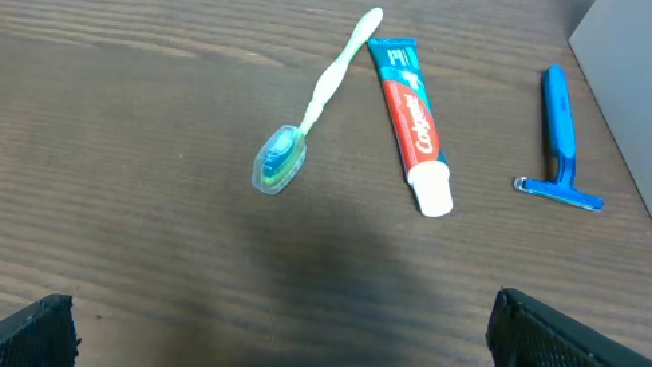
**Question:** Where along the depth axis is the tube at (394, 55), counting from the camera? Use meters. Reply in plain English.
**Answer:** The z-distance from the camera to the tube at (394, 55) is 0.293 meters.

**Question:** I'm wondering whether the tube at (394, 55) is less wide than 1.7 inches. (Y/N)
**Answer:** Y

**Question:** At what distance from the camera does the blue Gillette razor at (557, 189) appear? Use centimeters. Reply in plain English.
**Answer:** The camera sees the blue Gillette razor at (557, 189) at a depth of 23.5 centimeters.

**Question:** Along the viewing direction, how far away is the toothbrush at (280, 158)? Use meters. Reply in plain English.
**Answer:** Looking through the camera, the toothbrush at (280, 158) is about 0.234 meters away.

